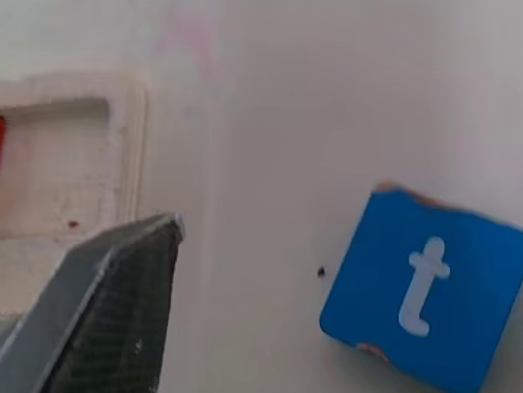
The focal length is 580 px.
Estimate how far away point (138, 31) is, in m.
0.146
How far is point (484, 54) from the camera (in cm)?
12.4
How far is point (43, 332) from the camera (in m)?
0.062
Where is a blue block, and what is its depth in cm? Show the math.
Location: (430, 273)
Edge pixels: (345, 256), (506, 319)
Size in the image = √((506 − 345)² + (319 − 256)²) = 173 px
Actual size ≈ 3.0 cm
Distance from the camera = focal length × actual size ÷ size in the image = 580 × 3.0 ÷ 173 = 10.1 cm
